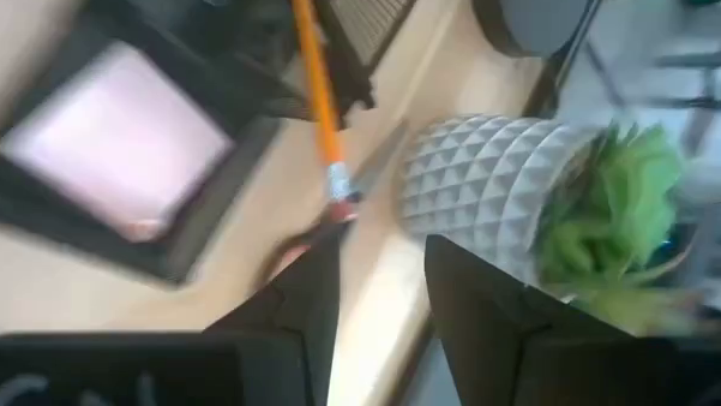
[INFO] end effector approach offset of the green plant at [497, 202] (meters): 0.140
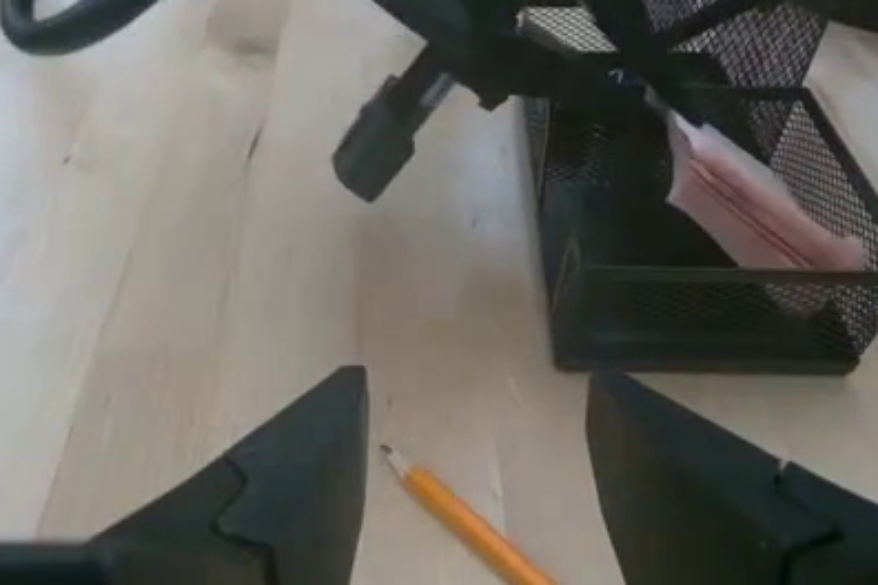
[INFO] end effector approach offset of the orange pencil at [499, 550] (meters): 0.070
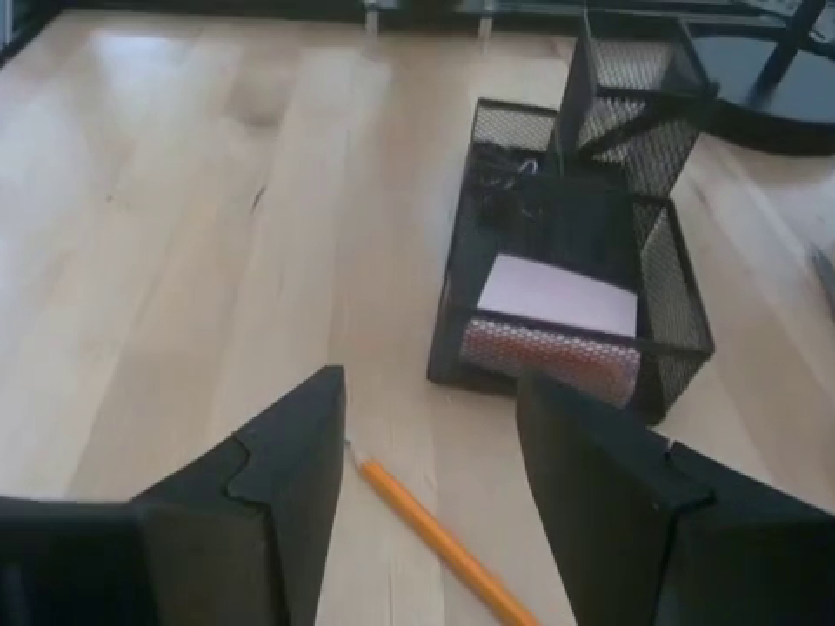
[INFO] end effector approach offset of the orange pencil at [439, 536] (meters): 0.067
